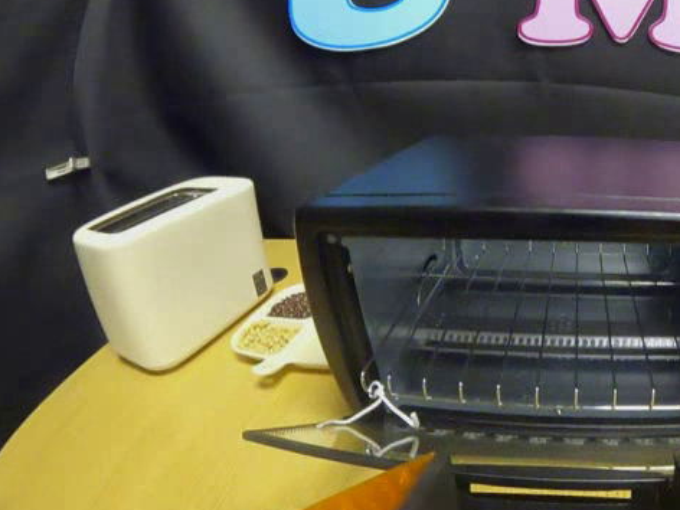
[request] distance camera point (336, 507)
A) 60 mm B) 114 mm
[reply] B
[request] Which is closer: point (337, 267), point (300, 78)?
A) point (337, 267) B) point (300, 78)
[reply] A
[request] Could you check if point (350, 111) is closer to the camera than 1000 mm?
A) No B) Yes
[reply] B
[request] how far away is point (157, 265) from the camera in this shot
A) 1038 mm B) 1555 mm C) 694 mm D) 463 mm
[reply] D
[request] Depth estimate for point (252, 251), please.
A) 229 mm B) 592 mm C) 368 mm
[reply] B
